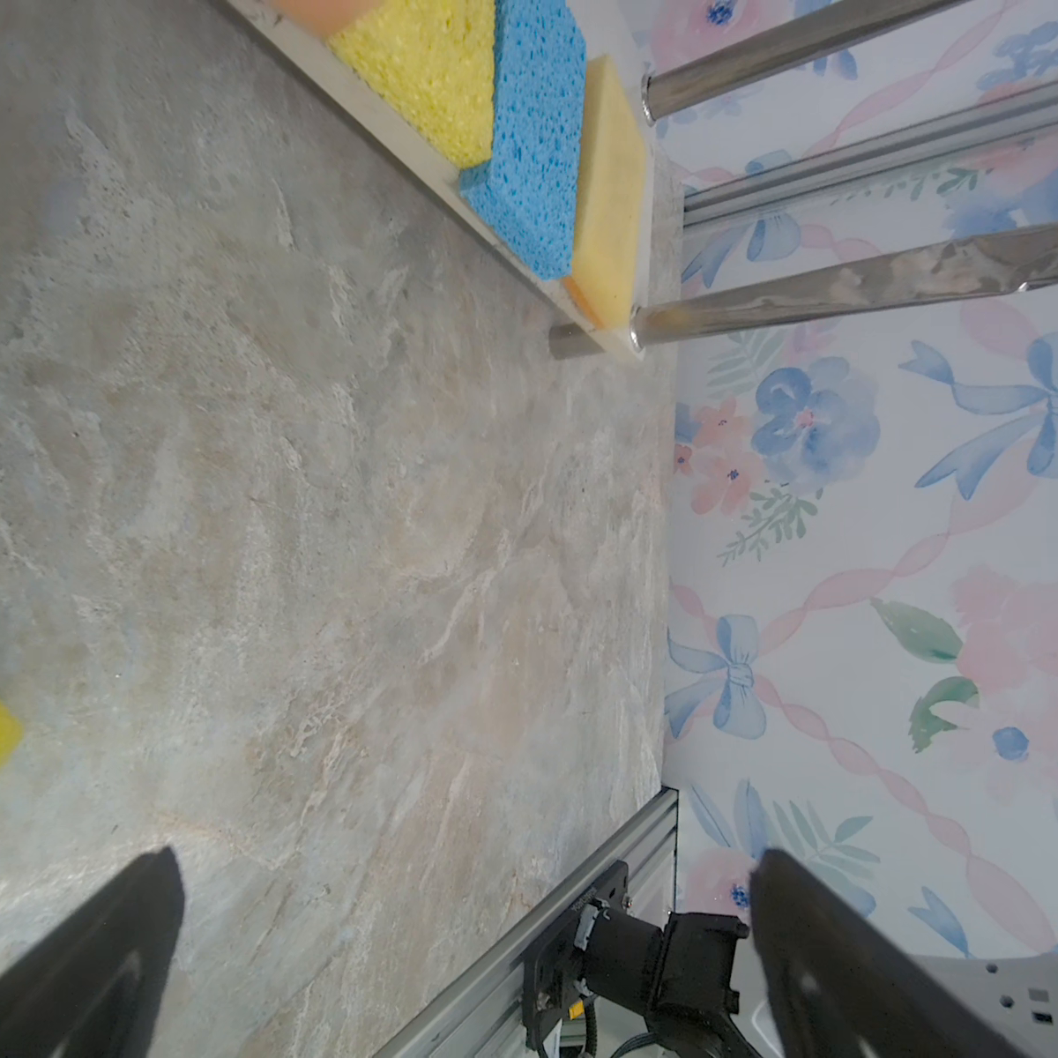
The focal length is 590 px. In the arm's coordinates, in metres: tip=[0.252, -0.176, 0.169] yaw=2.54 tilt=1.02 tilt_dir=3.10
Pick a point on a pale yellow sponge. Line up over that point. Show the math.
Pale yellow sponge: at (614, 152)
Spot straight below the gripper: (44, 719)
Error right in the image ~ 0.245 m
Error up in the image ~ 0.258 m
Image right, in the arm's axes = (cos(yaw), sin(yaw)) = (cos(2.54), sin(2.54)) = (-0.824, 0.566)
Image up, in the arm's axes = (-sin(yaw), cos(yaw)) = (-0.566, -0.824)
Move = error right * image right + error up * image up = 0.245 * (-0.824, 0.566) + 0.258 * (-0.566, -0.824) = (-0.348, -0.074) m
Goal = tip + move = (0.252, -0.176) + (-0.348, -0.074) = (-0.096, -0.250) m
Length of the move = sqrt((-0.348)**2 + (-0.074)**2) = 0.356 m
Already lined up (within 0.02 m)? 0.356 >= 0.02, so no
